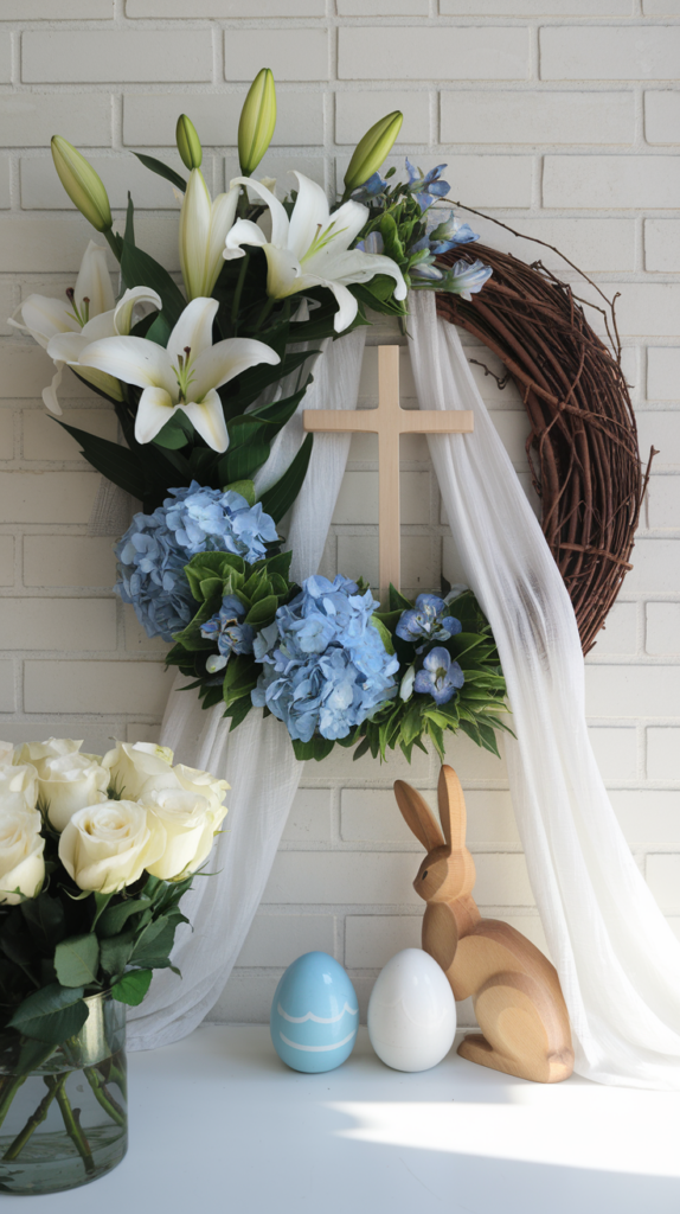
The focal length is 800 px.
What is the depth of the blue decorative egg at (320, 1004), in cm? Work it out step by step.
Edge pixels: (314, 951), (314, 1072)
True size ≈ 14.3 cm
Size in pixels = 1072 - 951 = 121 px
Distance from the camera = focal length × true size / size in pixels = 800 × 14.3 / 121 = 94.5 cm
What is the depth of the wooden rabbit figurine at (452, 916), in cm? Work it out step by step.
Edge pixels: (442, 765), (553, 1081)
True size ≈ 41.3 cm
Size in pixels = √((553 - 442)² + (1081 - 765)²) = 335 px
Distance from the camera = focal length × true size / size in pixels = 800 × 41.3 / 335 = 98.6 cm
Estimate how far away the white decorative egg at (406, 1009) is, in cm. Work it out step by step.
Edge pixels: (412, 948), (412, 1071)
True size ≈ 14.7 cm
Size in pixels = 1071 - 948 = 123 px
Distance from the camera = focal length × true size / size in pixels = 800 × 14.7 / 123 = 95.6 cm
